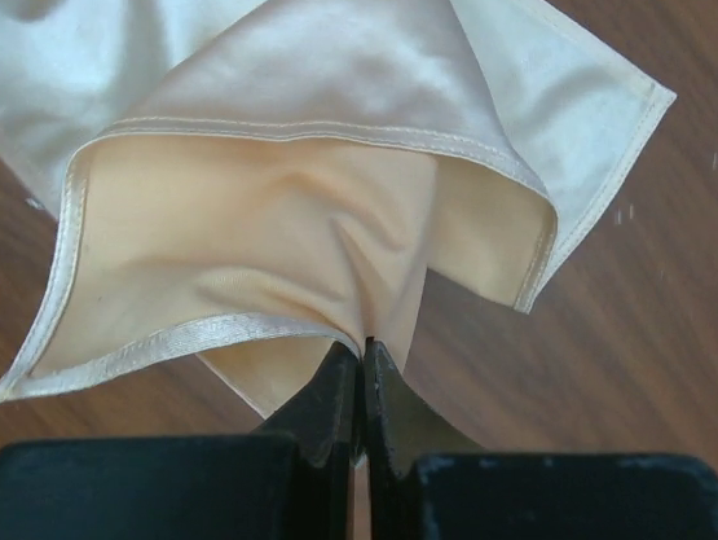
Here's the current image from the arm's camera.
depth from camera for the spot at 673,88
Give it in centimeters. approx. 24.2 cm
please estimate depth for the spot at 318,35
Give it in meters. approx. 0.196 m
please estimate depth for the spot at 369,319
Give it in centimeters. approx. 14.8 cm
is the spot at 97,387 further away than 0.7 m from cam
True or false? false
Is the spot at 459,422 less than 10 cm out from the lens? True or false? false
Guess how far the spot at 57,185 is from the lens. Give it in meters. approx. 0.260 m
